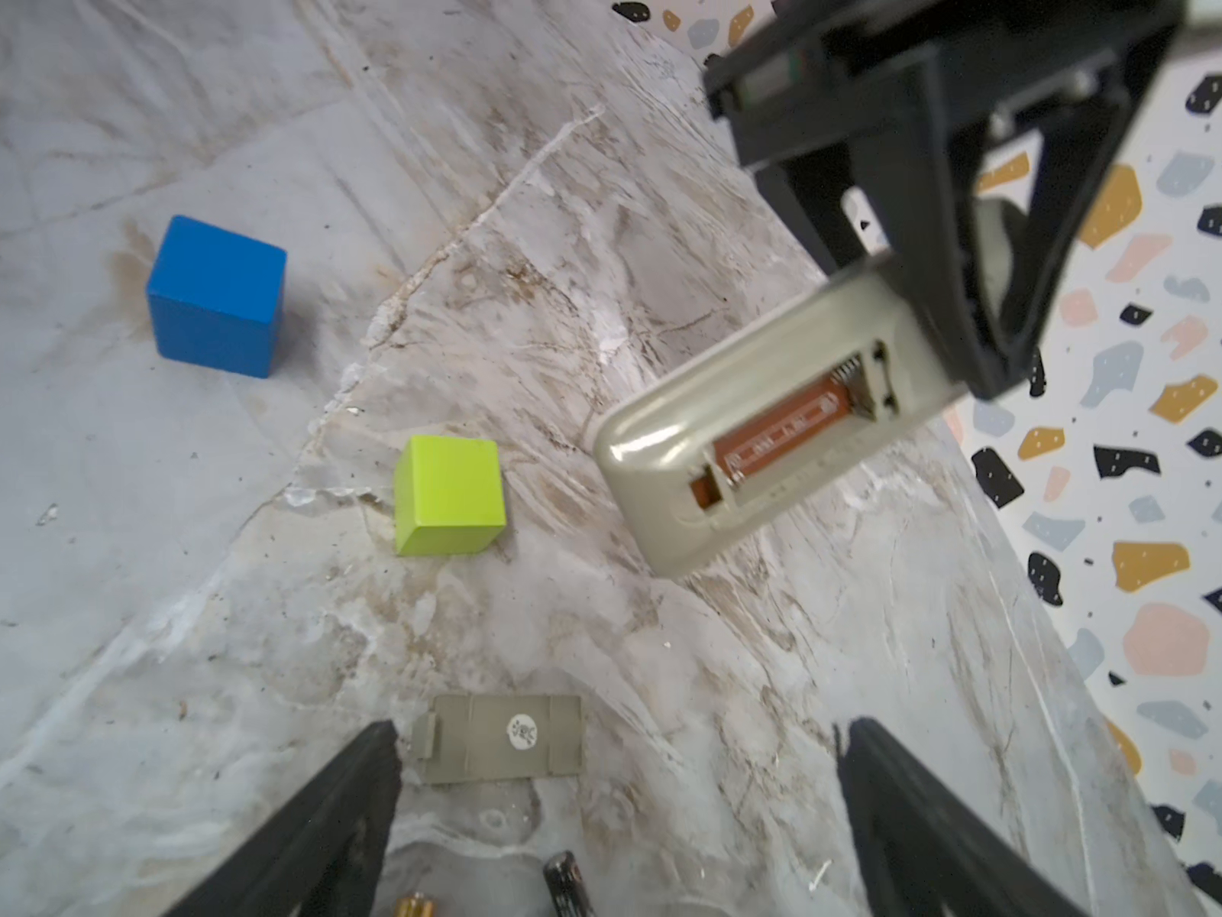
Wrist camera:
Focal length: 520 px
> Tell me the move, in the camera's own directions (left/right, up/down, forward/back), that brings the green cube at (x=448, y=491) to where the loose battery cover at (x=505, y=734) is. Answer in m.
right 0.017, down 0.077, forward 0.006
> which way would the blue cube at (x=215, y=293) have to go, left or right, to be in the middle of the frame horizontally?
right
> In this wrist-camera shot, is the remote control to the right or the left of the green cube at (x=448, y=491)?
right
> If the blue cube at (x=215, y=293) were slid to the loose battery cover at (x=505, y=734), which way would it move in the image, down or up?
down
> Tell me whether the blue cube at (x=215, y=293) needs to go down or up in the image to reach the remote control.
down
